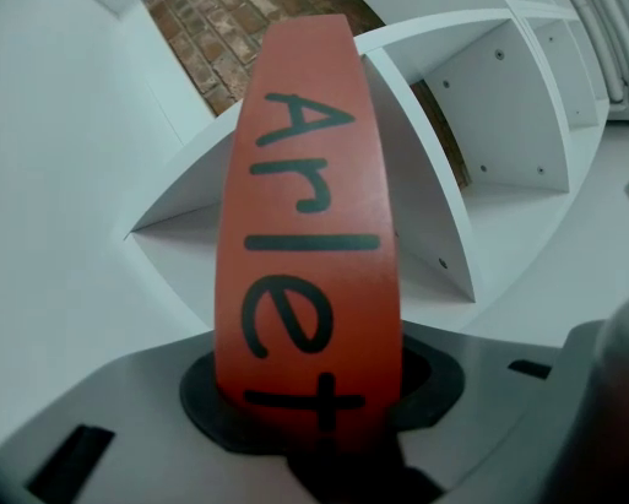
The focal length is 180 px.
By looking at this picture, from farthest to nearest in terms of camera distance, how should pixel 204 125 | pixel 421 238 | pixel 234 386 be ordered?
pixel 204 125
pixel 421 238
pixel 234 386

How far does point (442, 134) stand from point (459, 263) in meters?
0.406

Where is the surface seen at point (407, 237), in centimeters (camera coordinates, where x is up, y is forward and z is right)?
(2.1, 27.4, 14.8)

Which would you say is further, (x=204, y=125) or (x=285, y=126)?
(x=204, y=125)

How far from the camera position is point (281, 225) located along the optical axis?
0.083 m

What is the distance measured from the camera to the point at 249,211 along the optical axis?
83 millimetres

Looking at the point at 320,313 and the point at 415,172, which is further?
the point at 415,172

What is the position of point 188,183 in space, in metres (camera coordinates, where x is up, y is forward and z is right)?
(0.053, 0.128, -0.103)

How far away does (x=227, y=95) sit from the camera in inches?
12.29

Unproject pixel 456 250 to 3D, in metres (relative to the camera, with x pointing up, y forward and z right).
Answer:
(-0.002, 0.153, 0.137)

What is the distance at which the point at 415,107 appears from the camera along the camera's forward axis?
97mm

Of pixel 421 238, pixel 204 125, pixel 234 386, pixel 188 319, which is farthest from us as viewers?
pixel 204 125

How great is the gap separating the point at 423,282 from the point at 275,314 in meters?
0.227

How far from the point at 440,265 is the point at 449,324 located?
75mm

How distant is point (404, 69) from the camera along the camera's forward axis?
14.4 cm

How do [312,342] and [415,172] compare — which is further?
[415,172]

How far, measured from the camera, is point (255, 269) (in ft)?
0.268

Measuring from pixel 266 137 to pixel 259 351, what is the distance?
4.15 inches

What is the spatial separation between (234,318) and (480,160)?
1.541 feet

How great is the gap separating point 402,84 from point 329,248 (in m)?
0.128

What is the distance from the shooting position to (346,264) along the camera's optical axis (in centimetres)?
7.9

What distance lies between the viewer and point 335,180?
8.3 cm

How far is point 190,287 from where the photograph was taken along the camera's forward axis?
0.155m
